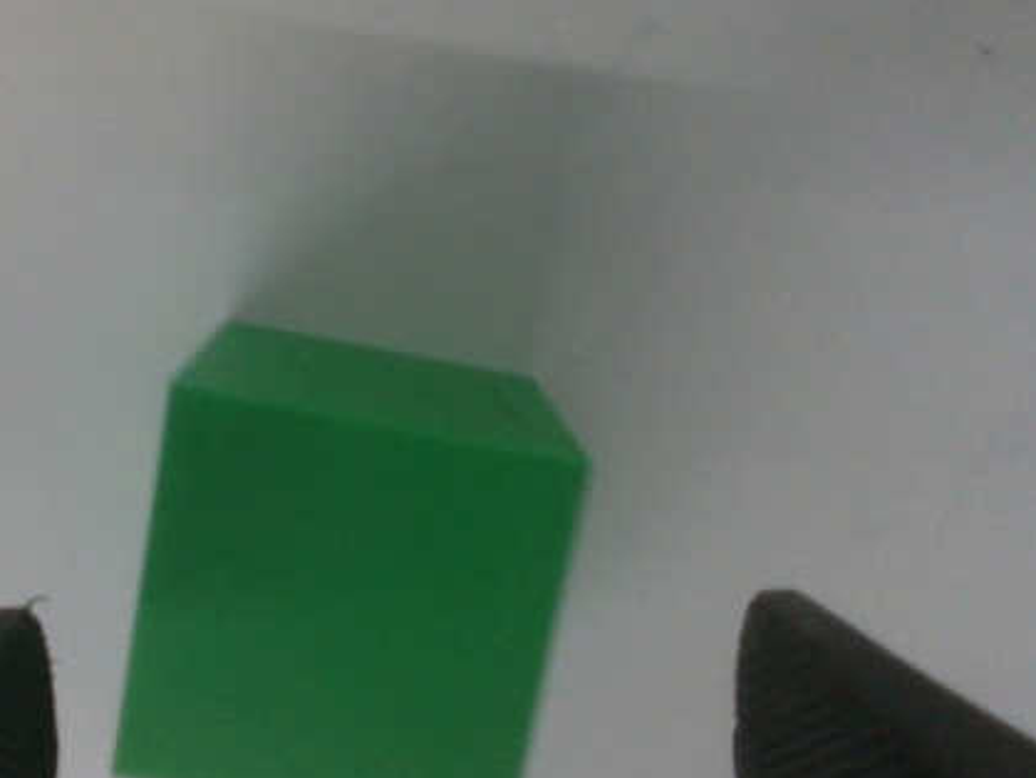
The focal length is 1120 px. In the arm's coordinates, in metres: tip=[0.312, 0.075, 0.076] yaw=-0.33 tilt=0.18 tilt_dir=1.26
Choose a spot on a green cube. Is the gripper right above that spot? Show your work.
Green cube: pixel (350, 605)
Spot straight below the gripper: (398, 629)
Error right in the image ≈ -0.006 m
Error up in the image ≈ 0.003 m
Image right, in the arm's axes = (cos(yaw), sin(yaw)) = (cos(-0.33), sin(-0.33)) = (0.946, -0.324)
Image up, in the arm's axes = (-sin(yaw), cos(yaw)) = (0.324, 0.946)
Move = error right · image right + error up · image up = -0.006 · (0.946, -0.324) + 0.003 · (0.324, 0.946) = (-0.005, 0.005) m
New position = tip + move = (0.312, 0.075) + (-0.005, 0.005) = (0.307, 0.080) m
Length of the move = √((-0.005)² + 0.005²) = 0.007 m
Lined up (within 0.02 m)? 0.007 < 0.02, so yes
